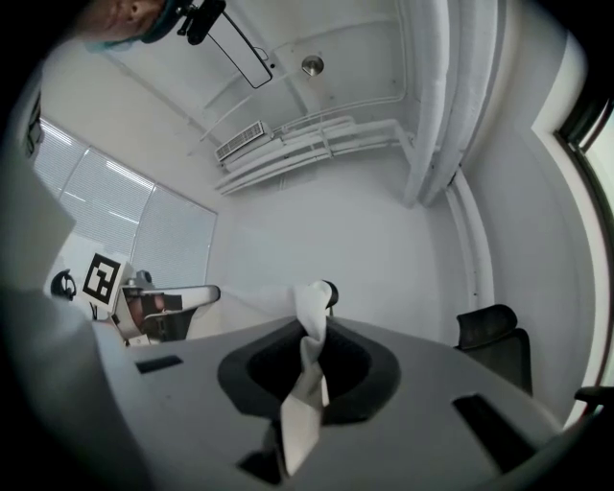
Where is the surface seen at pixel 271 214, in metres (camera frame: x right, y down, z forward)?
(-0.598, -0.437, 2.119)

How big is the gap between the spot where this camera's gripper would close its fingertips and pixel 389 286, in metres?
1.440

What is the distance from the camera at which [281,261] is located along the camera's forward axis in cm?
181.2

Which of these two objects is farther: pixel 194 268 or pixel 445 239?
pixel 194 268

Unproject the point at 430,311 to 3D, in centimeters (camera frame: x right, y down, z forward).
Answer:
(111.2, 63.3, 104.7)

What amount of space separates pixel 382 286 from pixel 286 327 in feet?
4.765

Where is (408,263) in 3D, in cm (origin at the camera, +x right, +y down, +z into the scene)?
(95.2, 19.6, 125.4)

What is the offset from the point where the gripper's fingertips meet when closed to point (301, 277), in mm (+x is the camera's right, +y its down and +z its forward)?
(-96, 346, 1540)

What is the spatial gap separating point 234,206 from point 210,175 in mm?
743

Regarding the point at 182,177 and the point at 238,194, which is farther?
the point at 238,194

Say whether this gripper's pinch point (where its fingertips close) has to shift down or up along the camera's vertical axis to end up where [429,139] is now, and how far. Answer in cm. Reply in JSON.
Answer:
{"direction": "up", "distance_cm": 67.7}

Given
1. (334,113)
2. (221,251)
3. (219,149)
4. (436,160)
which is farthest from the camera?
(221,251)

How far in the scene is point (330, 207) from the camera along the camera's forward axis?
69.22 inches

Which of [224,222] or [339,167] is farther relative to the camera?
[224,222]

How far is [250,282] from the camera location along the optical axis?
1.918m

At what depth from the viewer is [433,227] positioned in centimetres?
122.9

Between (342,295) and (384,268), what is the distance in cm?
50.1

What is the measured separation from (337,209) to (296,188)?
75.4 centimetres

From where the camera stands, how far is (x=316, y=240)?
1.708m

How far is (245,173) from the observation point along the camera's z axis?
203.1 centimetres

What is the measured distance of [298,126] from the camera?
5.438ft

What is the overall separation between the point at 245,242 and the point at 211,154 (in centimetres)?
182.4

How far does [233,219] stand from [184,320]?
2706mm

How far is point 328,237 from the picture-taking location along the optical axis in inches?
65.19

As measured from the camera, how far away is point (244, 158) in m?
1.789

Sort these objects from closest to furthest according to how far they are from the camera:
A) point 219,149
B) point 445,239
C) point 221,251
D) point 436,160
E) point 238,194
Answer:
point 436,160 < point 445,239 < point 219,149 < point 221,251 < point 238,194

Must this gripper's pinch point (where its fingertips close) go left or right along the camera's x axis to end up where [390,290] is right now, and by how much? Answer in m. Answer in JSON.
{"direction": "right", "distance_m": 0.778}
